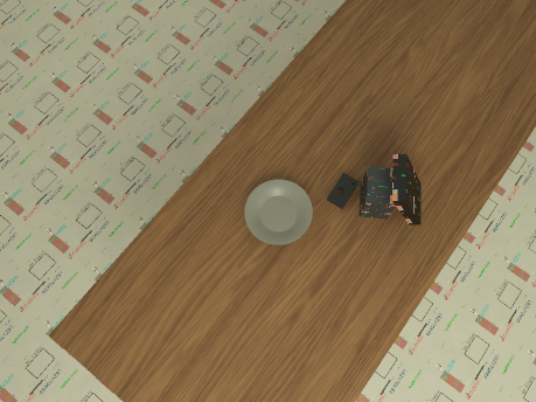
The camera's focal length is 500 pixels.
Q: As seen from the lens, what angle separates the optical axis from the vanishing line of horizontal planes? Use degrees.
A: 73
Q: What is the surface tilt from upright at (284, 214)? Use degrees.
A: 90
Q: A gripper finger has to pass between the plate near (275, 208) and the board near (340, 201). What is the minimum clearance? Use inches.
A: 1.5
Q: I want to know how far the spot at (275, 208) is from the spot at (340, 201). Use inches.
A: 5.6
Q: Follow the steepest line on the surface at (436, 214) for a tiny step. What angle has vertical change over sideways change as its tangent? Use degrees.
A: 0
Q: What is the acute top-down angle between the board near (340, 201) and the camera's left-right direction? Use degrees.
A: 57
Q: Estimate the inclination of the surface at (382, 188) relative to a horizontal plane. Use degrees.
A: 0
